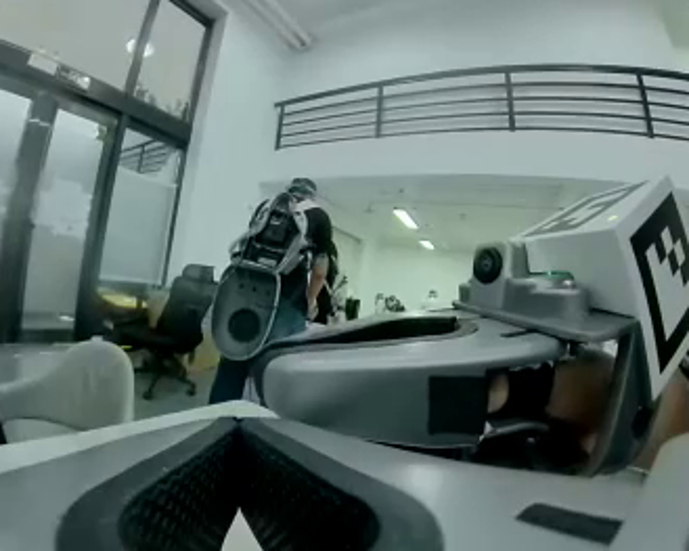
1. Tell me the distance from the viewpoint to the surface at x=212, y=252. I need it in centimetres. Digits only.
347.0
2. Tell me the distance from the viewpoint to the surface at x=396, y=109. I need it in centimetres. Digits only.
360.6
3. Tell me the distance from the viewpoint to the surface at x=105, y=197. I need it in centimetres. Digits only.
239.2
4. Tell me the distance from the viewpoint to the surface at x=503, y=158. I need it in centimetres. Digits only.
310.6
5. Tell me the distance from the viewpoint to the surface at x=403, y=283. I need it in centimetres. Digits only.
556.7
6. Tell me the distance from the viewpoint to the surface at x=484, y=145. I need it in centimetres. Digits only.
319.2
